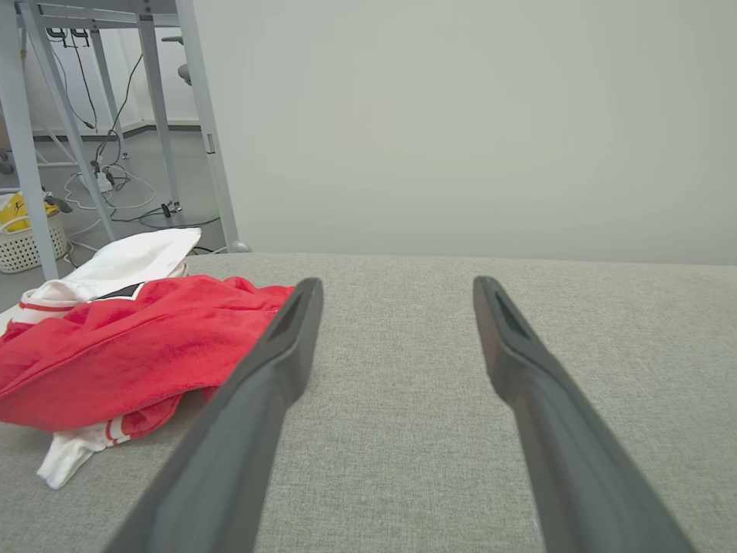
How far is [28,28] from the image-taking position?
3.164 feet

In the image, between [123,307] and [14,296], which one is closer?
[123,307]

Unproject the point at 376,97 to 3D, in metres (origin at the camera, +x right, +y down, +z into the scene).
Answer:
(0.013, -0.286, 0.587)

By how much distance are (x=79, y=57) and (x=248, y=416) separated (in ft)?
9.819

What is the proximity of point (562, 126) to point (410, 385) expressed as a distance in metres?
0.512

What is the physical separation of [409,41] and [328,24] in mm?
122

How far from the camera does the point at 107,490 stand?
0.746 ft

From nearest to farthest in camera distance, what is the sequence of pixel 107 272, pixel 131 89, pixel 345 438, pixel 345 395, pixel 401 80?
pixel 345 438
pixel 345 395
pixel 107 272
pixel 401 80
pixel 131 89

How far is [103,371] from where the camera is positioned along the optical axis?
23.0 cm

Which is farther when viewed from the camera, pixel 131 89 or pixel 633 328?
pixel 131 89

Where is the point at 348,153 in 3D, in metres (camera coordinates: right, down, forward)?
(-0.035, -0.213, 0.643)

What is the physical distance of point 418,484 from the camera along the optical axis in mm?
224

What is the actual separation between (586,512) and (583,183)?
0.685 metres

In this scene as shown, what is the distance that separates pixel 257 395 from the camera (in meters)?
0.070

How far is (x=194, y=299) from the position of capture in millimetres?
262

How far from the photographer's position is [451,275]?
42.7 cm

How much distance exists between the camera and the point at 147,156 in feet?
7.664

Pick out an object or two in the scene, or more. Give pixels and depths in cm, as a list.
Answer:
- basket [15,237]: 111.7 cm
- garment [122,349]: 23.1 cm
